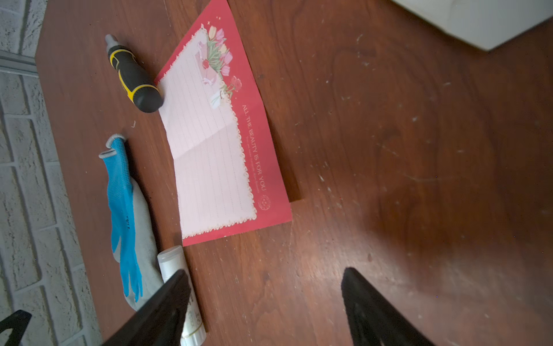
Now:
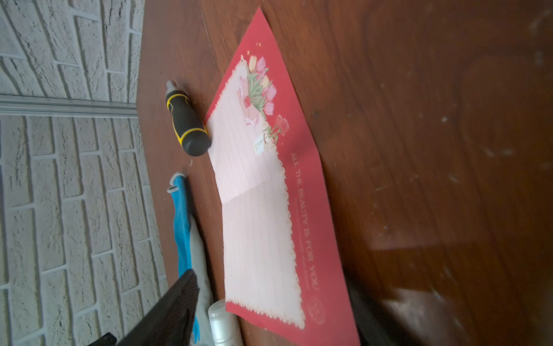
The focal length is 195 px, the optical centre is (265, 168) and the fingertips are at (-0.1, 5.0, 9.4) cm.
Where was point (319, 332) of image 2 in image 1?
[267, 214]
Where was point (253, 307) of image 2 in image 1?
[213, 227]
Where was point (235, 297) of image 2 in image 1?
[192, 230]
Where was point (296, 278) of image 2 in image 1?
[249, 189]
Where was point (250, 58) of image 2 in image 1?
[210, 27]
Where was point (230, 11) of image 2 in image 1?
out of view
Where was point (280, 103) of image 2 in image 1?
[235, 67]
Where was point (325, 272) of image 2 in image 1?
[269, 176]
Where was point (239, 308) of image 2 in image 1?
[198, 236]
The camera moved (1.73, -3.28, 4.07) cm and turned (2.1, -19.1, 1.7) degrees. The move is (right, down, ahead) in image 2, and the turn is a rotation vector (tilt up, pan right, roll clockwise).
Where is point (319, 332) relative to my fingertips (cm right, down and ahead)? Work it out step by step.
Same point in image 1: (267, 214)
Lens distortion: small
Without the rotation = (267, 214) rotated by (-2.1, 19.1, -1.7) degrees = (337, 224)
Shift in y = 224 - 332 = -108 px
Pixels from centre = 224 - 168 = 56 px
Depth = (focal length * move down - pixels from centre * move ahead) / shift = (195 * (-3.28) - 56 * 4.07) / (-108) = (-639.6 - 227.92) / (-108) = -867.52 / (-108) = 8.0 cm
Right of the camera ~ 2.3 cm
Down from the camera ~ 6.4 cm
Offset = (right, down, depth) - fingertips = (2.3, 6.4, 8.0) - (-0.1, 5.0, 9.4) = (2.4, 1.4, -1.4) cm
Between the fingers? maybe
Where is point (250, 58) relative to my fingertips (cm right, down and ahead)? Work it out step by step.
Same point in image 1: (210, 27)
Lens distortion: small
Without the rotation = (210, 27) rotated by (-2.1, 19.1, -1.7) degrees = (273, 43)
Shift in x = 273 - 250 = 23 px
Pixels from centre = 273 - 265 = 8 px
Depth = (focal length * move right - pixels from centre * move ahead) / shift = (195 * 1.73 - 8 * 4.07) / 23 = (337.35 - 32.56) / 23 = 304.79 / 23 = 13.3 cm
Right of the camera ~ -1.0 cm
Down from the camera ~ -7.1 cm
Offset = (right, down, depth) - fingertips = (-1.0, -7.1, 13.3) - (-0.1, 5.0, 9.4) = (-0.9, -12.1, 3.9) cm
Between the fingers? no
